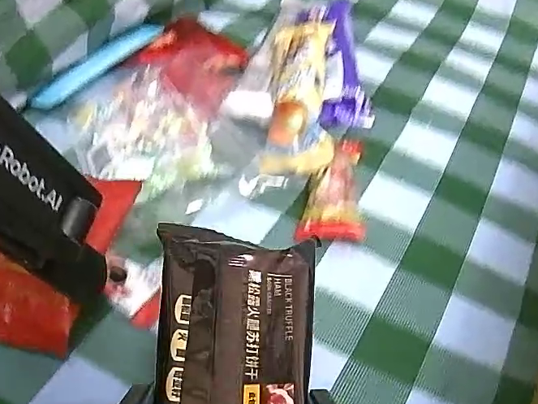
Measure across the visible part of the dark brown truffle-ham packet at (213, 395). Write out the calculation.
Real size ~ 3.1 cm
Opposite edges: (158, 392), (304, 402)
Apparent size = sqrt((304 - 158)**2 + (402 - 392)**2) = 146 px
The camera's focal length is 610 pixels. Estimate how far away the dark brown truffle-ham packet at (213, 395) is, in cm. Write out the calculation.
Distance = focal length * real size / apparent size = 610 * 3.1 / 146 = 13.0 cm
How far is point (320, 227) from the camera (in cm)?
27.6
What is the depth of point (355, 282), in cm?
26.1
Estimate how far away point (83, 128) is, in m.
0.327
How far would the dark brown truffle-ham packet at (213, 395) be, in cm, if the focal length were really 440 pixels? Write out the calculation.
Distance = focal length * real size / apparent size = 440 * 3.1 / 146 = 9.3 cm
